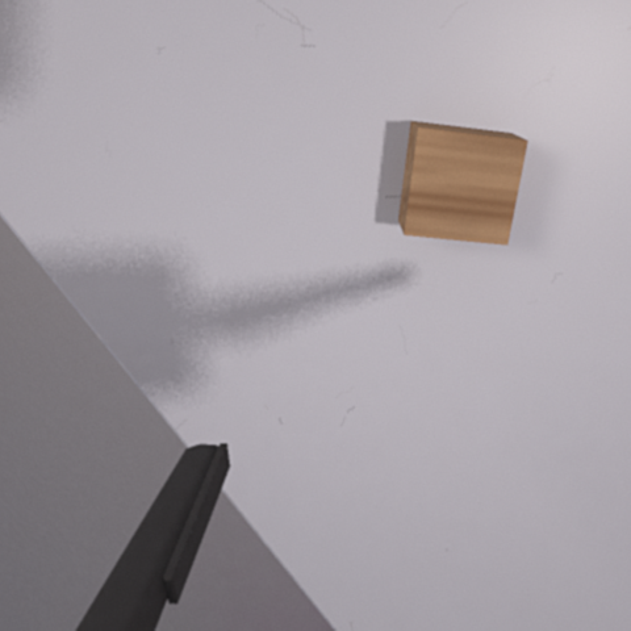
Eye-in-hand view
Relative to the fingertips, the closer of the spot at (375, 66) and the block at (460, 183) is the block at (460, 183).
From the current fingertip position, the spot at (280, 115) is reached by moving 0.057 m left, 0.040 m up and 0.119 m forward.
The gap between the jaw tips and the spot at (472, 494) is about 0.162 m.
